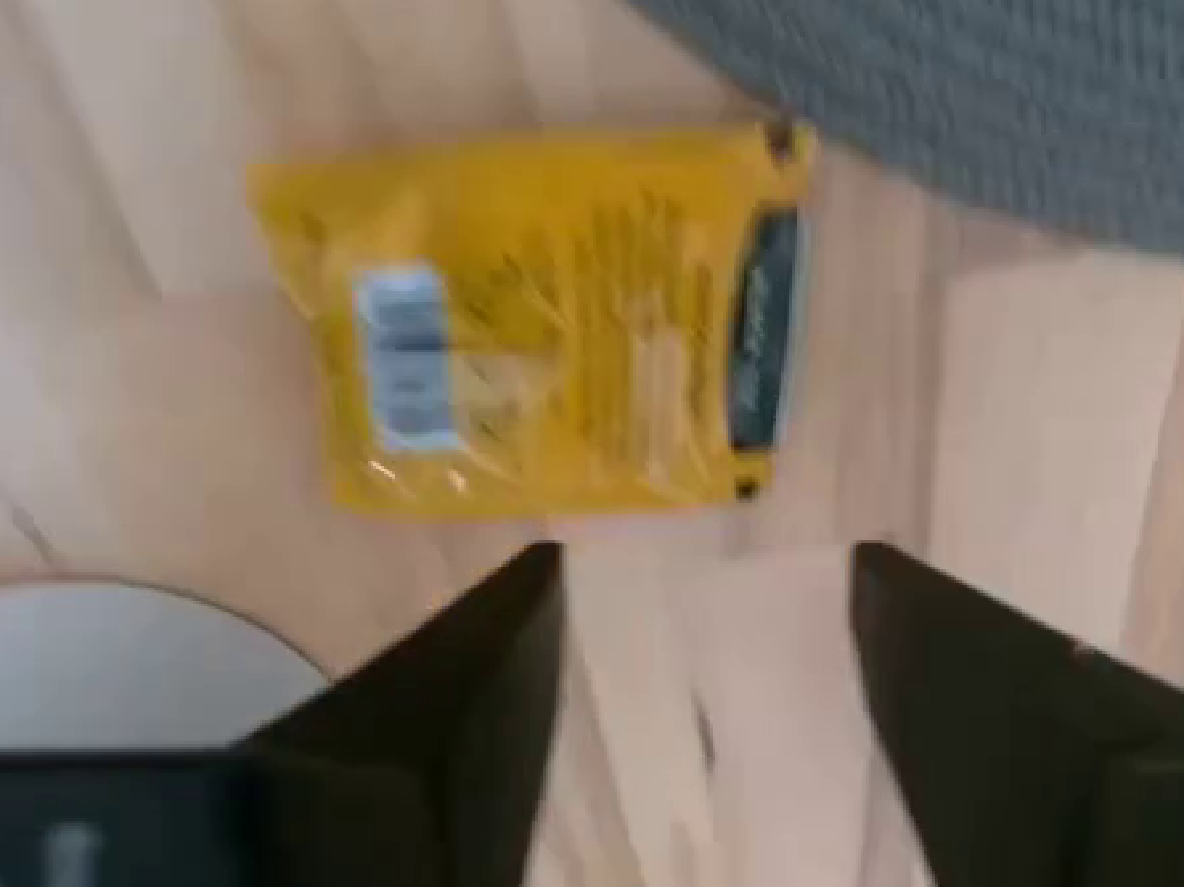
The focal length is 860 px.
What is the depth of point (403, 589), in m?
0.161
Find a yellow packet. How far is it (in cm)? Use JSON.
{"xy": [541, 281], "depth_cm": 12.1}
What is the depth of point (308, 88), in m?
0.116
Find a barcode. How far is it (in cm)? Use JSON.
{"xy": [401, 292], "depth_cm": 12.0}
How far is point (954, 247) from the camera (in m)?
0.134
